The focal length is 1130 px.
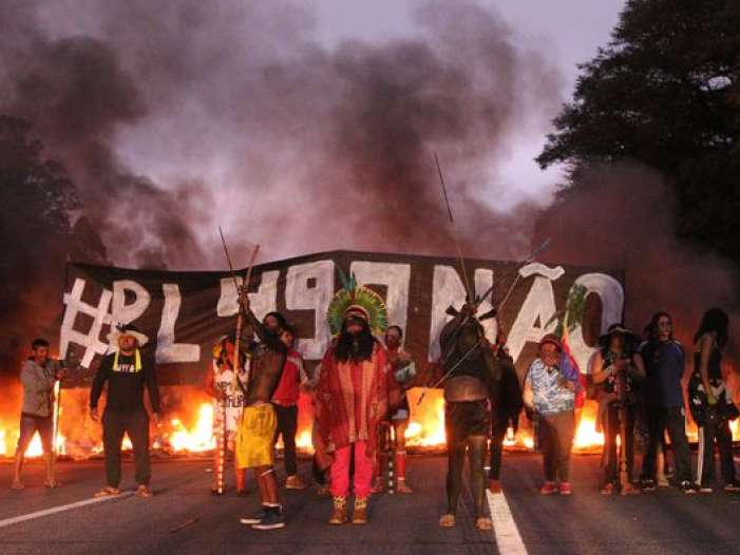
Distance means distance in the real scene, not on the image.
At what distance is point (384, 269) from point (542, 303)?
9.59 ft

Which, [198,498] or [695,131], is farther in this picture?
[695,131]

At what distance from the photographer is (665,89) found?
35.1m

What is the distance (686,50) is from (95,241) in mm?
22282

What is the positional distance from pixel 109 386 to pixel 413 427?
338 inches

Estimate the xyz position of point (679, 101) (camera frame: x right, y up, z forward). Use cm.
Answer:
(951, 541, 3459)

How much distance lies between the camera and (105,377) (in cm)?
1279

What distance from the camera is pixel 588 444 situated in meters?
20.8

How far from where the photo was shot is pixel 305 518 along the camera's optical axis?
33.2 ft

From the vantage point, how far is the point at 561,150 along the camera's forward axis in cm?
3878

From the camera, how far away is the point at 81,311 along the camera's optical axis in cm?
1980

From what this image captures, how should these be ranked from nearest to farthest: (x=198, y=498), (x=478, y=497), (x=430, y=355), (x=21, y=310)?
(x=478, y=497) → (x=198, y=498) → (x=430, y=355) → (x=21, y=310)

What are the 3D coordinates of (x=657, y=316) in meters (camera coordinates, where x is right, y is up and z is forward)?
(3.38, -0.45, 13.30)

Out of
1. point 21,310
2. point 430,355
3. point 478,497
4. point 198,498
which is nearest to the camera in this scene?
point 478,497

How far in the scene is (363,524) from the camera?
9.46 m

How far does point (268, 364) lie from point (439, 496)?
125 inches

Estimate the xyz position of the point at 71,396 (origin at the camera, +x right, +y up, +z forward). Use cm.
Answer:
(-543, -216, 2048)

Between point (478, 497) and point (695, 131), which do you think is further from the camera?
point (695, 131)

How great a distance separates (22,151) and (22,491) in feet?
98.5

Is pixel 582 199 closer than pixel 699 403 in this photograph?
No

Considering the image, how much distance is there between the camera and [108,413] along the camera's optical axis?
12664 millimetres

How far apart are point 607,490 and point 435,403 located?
8.19 meters

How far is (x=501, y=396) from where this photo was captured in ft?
42.3
